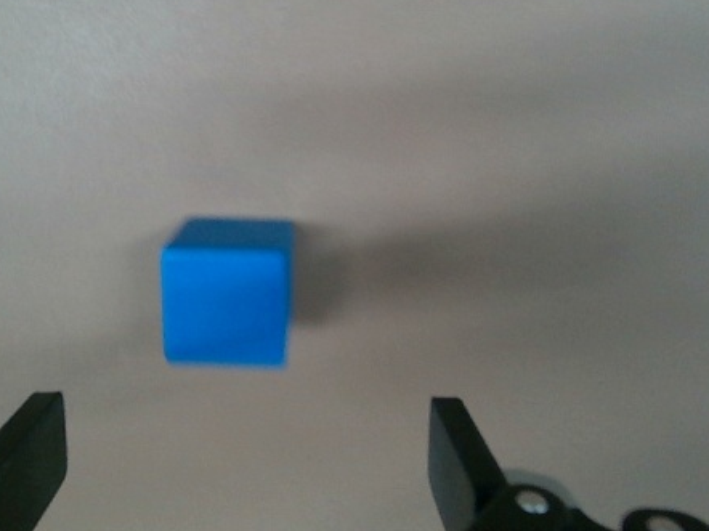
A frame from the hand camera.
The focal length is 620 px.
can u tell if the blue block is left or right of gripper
left
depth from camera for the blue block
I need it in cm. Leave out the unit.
24.5
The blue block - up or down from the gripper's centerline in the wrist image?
up
